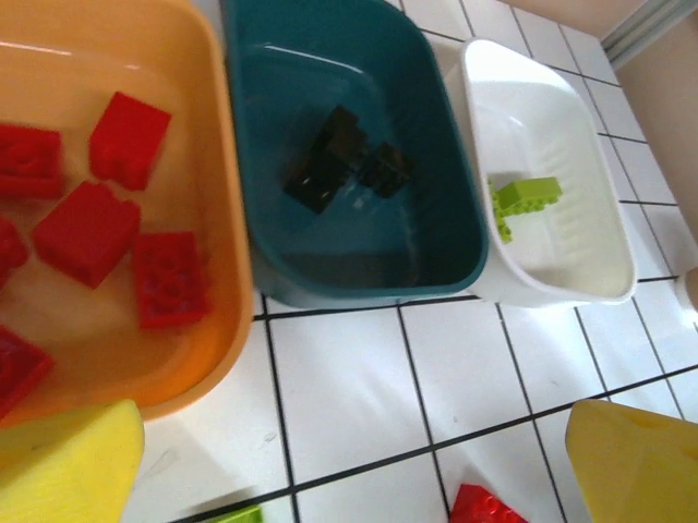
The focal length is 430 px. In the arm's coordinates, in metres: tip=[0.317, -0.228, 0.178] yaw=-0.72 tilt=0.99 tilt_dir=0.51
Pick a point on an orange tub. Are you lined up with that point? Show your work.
Orange tub: at (69, 51)
Where the gripper would land if lowered straight down: (205, 448)
Error right in the image ≈ -0.119 m
Error up in the image ≈ 0.223 m
Image right, in the arm's axes = (cos(yaw), sin(yaw)) = (cos(-0.72), sin(-0.72)) = (0.752, -0.659)
Image up, in the arm's axes = (-sin(yaw), cos(yaw)) = (0.659, 0.752)
Move = error right · image right + error up · image up = -0.119 · (0.752, -0.659) + 0.223 · (0.659, 0.752) = (0.057, 0.246) m
Goal = tip + move = (0.317, -0.228) + (0.057, 0.246) = (0.374, 0.018) m
Distance to move = √(0.057² + 0.246²) = 0.253 m
Lined up (within 0.02 m)? 0.253 ≥ 0.02, so no
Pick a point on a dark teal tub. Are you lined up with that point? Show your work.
Dark teal tub: at (303, 57)
Where the gripper would land if lowered straight down: (205, 448)
Error right in the image ≈ 0.032 m
Error up in the image ≈ 0.301 m
Image right, in the arm's axes = (cos(yaw), sin(yaw)) = (cos(-0.72), sin(-0.72)) = (0.752, -0.659)
Image up, in the arm's axes = (-sin(yaw), cos(yaw)) = (0.659, 0.752)
Move = error right · image right + error up · image up = 0.032 · (0.752, -0.659) + 0.301 · (0.659, 0.752) = (0.222, 0.205) m
Goal = tip + move = (0.317, -0.228) + (0.222, 0.205) = (0.539, -0.023) m
Distance to move = √(0.222² + 0.205²) = 0.302 m
Lined up (within 0.02 m)? 0.302 ≥ 0.02, so no
